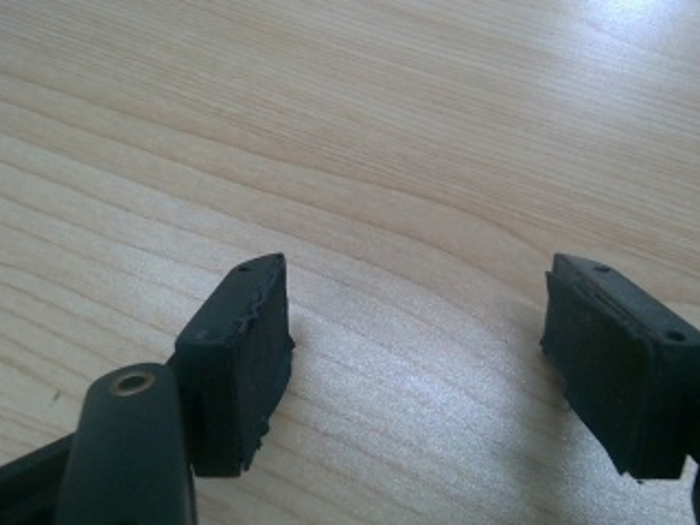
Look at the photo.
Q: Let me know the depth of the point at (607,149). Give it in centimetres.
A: Looks like 13.5 cm.
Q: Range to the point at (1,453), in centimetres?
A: It's 10.2 cm away.
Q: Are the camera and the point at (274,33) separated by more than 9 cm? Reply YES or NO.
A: YES
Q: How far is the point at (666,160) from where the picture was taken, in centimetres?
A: Around 13.2 cm.
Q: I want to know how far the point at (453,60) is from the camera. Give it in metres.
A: It's 0.158 m away.
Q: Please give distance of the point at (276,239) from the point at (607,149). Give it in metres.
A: About 0.099 m, straight-line.
